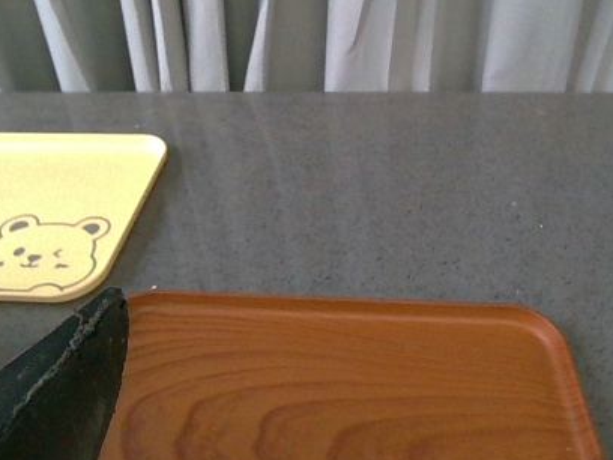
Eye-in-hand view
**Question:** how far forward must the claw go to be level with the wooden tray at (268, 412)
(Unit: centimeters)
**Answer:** 15.7 cm

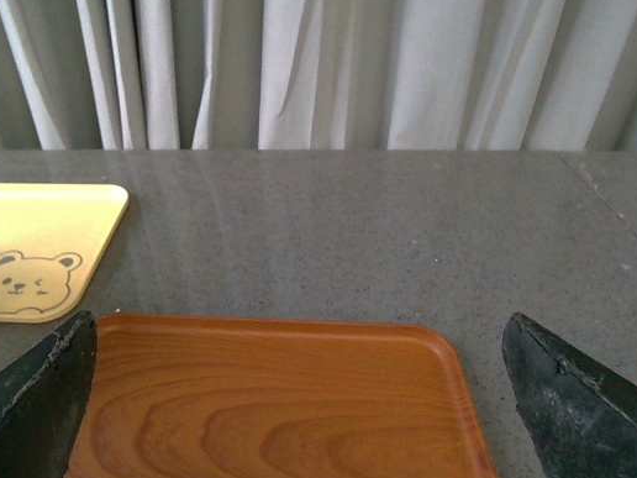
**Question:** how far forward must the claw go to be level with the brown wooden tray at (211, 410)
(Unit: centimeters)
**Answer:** 15.8 cm

